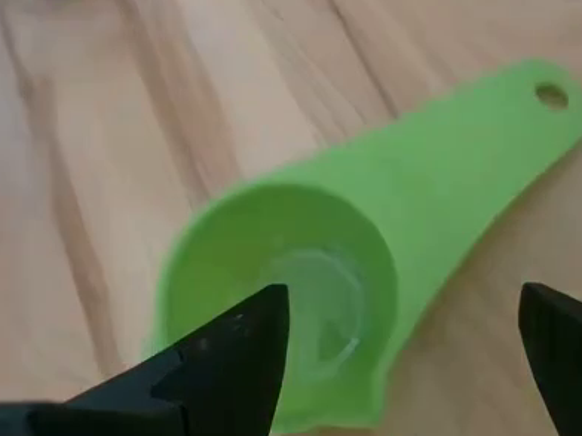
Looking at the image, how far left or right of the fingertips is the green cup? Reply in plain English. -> 0.4 in left.
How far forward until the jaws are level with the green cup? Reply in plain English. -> It's 0.9 in.
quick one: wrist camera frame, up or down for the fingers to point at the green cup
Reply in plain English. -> Up, toward the green cup.
